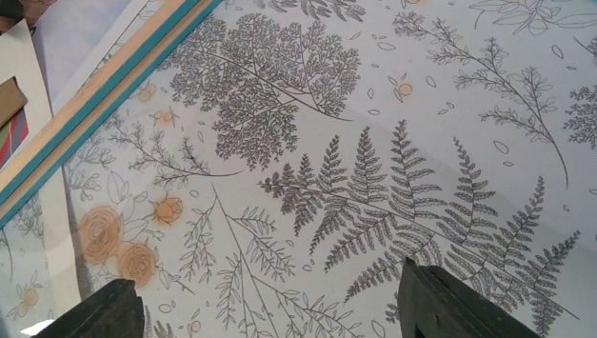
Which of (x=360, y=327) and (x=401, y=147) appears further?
(x=401, y=147)

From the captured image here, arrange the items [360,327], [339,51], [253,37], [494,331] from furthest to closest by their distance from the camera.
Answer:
[253,37]
[339,51]
[360,327]
[494,331]

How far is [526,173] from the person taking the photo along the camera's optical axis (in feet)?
0.687

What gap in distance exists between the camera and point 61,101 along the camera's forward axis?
315mm

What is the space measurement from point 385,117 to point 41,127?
0.883ft

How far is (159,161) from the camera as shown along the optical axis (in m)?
0.272

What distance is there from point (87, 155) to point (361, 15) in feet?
0.716

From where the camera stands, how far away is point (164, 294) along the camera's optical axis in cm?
24.2

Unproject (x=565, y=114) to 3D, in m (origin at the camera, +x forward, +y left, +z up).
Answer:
(0.213, -0.131, 0.027)

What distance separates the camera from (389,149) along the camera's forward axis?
23.1cm

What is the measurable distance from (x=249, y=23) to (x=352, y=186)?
141 millimetres

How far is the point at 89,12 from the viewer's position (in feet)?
1.112

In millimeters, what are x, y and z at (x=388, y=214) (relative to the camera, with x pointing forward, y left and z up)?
(221, -46, -24)

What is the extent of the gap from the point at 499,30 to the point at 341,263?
0.155 m

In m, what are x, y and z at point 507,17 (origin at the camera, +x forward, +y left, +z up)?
(0.235, -0.116, 0.085)

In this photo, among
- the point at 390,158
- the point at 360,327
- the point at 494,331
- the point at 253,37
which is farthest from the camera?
the point at 253,37

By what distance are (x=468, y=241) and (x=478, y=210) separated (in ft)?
0.052

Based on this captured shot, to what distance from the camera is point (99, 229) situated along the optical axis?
0.881 ft

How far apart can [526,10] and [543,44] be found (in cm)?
2.3

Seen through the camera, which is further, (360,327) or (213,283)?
(213,283)

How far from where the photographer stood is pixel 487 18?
23.8cm

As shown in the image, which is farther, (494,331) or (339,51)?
(339,51)

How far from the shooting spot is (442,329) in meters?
0.076
